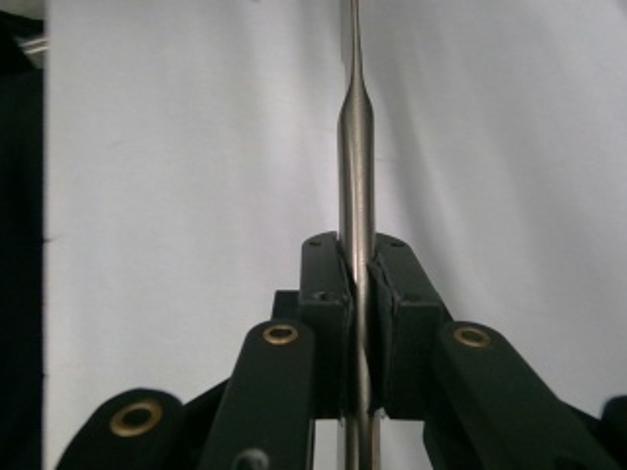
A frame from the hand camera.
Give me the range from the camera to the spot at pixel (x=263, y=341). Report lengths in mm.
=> 68 mm
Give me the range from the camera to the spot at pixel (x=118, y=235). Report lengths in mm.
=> 199 mm
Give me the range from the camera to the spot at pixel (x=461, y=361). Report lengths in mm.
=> 63 mm
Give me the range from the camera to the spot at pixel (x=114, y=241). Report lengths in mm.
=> 198 mm
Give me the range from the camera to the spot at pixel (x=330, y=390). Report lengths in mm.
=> 76 mm
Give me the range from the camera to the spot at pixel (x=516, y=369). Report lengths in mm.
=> 62 mm
